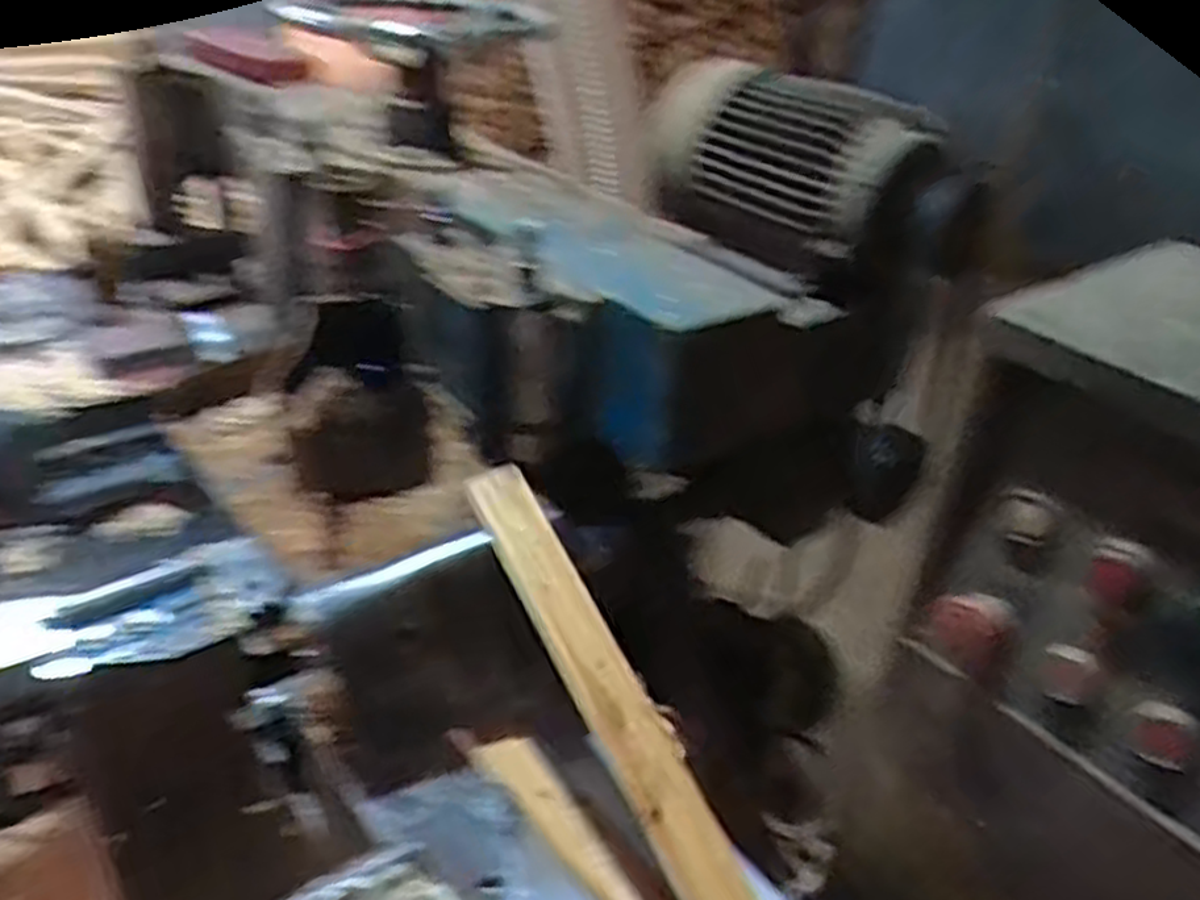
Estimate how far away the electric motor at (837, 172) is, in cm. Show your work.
Edges: (648, 142), (982, 217)
Actual size ≈ 33.4 cm
Size in the image = √((982 − 648)² + (217 − 142)²) = 342 px
Focal length ≈ 980 px
Distance = focal length × actual size / size in the image = 980 × 33.4 / 342 = 95.7 cm
